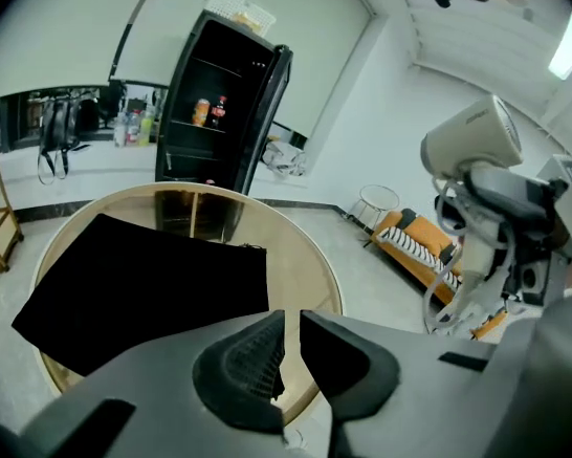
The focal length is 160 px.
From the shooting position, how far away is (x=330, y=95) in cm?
136.8

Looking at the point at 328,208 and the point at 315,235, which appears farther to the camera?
the point at 328,208

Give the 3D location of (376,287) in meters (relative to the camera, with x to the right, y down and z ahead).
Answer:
(0.785, 0.514, 1.205)

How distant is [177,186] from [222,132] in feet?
1.34

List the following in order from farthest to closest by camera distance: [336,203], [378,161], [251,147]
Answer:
[336,203] → [378,161] → [251,147]

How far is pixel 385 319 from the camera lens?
0.93 meters

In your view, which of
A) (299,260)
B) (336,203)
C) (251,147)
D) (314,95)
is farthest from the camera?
(336,203)

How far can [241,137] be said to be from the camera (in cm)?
67.4

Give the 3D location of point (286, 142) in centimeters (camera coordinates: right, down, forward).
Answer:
(-0.3, -111.3, 187.8)

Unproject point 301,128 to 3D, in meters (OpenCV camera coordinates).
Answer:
(0.147, -1.049, 1.484)

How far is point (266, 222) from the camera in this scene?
0.54 meters

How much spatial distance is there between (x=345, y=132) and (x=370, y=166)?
81.8cm

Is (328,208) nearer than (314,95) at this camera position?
No

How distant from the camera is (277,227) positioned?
52.5cm

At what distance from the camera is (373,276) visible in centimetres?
132.9

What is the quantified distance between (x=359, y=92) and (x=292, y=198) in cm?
142.0

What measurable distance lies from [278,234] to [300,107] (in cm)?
144.1

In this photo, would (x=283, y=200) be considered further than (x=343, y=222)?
No

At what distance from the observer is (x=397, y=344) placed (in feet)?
0.17

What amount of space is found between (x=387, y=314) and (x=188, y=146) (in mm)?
1685

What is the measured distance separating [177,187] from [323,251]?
1191mm

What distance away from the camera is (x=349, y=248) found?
5.264ft

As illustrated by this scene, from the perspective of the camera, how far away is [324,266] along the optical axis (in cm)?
39.7
